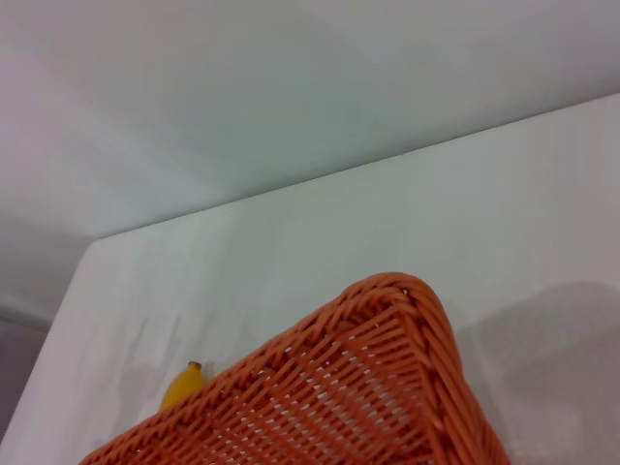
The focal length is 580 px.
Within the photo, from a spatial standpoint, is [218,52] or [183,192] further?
[183,192]

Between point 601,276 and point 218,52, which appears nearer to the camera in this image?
point 601,276

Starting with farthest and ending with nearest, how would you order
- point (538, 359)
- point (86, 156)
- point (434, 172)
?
point (86, 156), point (434, 172), point (538, 359)

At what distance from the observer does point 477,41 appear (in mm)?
381

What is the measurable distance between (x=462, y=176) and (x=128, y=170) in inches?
13.76

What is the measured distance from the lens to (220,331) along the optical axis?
50.0 cm

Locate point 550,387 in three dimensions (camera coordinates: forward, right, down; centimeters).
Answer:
(29.3, 11.6, 7.6)

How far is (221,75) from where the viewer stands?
44.7 cm

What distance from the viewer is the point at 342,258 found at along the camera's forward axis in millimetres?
433

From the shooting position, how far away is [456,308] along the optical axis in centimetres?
34.7

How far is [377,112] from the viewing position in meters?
0.454

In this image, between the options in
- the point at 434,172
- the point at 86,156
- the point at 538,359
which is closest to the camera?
the point at 538,359

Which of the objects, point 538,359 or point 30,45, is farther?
point 30,45

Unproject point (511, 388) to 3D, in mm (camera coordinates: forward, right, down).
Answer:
(304, 100, 80)

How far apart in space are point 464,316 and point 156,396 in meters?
0.303

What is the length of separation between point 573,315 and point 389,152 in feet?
0.736

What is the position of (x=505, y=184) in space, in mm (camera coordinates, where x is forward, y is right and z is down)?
(381, 122, -32)

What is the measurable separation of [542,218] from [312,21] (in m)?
0.194

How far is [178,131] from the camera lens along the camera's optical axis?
1.715 feet

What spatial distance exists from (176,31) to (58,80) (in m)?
0.139

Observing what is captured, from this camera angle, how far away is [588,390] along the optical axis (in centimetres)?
28.1

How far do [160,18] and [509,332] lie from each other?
12.03 inches

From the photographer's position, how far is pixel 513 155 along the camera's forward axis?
0.390m
